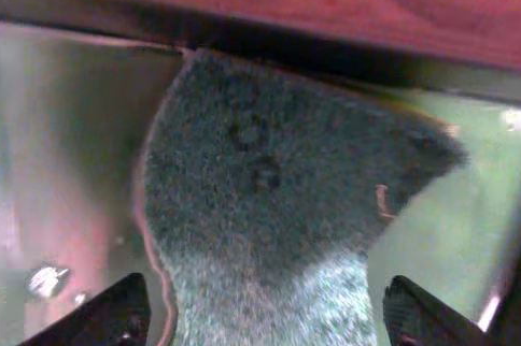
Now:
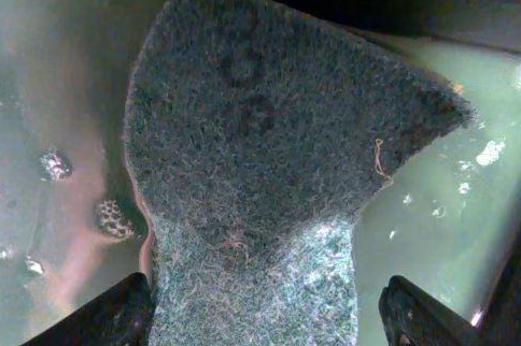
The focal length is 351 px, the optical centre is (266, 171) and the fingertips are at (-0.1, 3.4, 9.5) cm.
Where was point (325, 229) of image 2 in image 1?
[339, 270]
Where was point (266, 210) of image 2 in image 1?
[279, 257]
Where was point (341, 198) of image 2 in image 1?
[350, 240]
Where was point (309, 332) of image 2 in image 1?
out of view
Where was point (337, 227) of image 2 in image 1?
[350, 267]
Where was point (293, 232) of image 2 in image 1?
[307, 275]
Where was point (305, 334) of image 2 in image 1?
out of view
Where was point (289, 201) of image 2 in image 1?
[299, 248]
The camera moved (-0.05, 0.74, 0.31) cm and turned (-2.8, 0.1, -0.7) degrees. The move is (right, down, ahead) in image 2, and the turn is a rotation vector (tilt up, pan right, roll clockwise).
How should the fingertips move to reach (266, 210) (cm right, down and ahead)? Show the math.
Same point in image 1: (279, 257)
Lens distortion: small
With the camera's turn undone = (279, 257) rotated by (2.8, -0.1, 0.7) degrees = (277, 239)
Parallax in y = 239 - 210 = 29 px
Pixels from centre = 239 - 171 = 68 px
Depth = (focal length * move down - pixels from centre * move ahead) / parallax = (351 * 0.74 - 68 * 0.31) / 29 = (259.74 - 21.08) / 29 = 238.66 / 29 = 8.2 cm
Right of the camera = (x - centre x) * depth / focal length = (266 - 266) * 8.2 / 351 = 0.0 cm
Down from the camera = (y - centre y) * depth / focal length = (210 - 171) * 8.2 / 351 = 0.9 cm
Offset = (right, down, depth) - fingertips = (0.0, 0.9, 8.2) - (-0.1, 3.4, 9.5) = (0.1, -2.5, -1.3) cm
If I closed now, would that point be between the fingertips? no
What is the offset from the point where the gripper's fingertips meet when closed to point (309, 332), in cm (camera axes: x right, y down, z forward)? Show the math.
Same point in image 1: out of view, so can't triangulate
Estimated depth ≈ 9.6 cm
Right of the camera = (x - centre x) * depth / focal length = (309 - 266) * 9.6 / 351 = 1.2 cm
Down from the camera = (y - centre y) * depth / focal length = (332 - 171) * 9.6 / 351 = 4.4 cm
Offset = (right, down, depth) - fingertips = (1.2, 4.4, 9.6) - (-0.1, 3.4, 9.5) = (1.3, 1.0, 0.1) cm
If I closed now, would that point be between the fingertips? maybe
